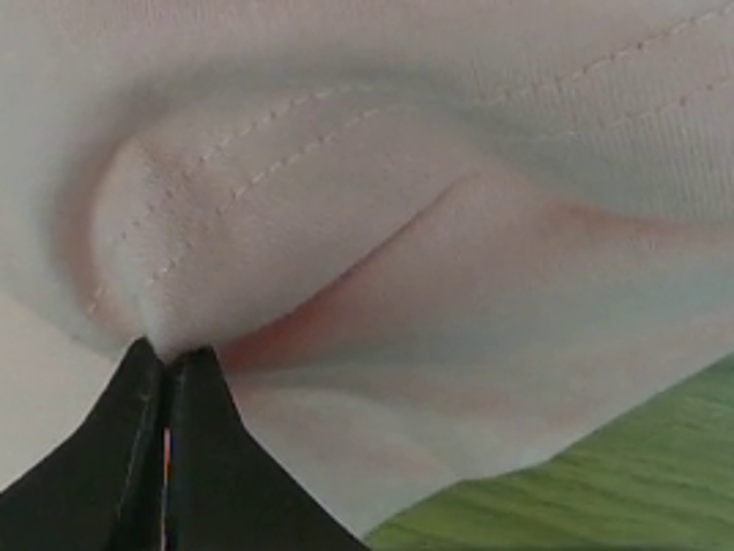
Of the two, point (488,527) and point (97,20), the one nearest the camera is point (97,20).
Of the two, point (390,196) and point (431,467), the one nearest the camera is point (390,196).
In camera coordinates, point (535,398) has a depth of 0.154 metres.
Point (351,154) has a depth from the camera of 0.139 metres.
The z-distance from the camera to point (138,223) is 0.144 metres.
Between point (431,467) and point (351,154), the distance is 0.050 metres.
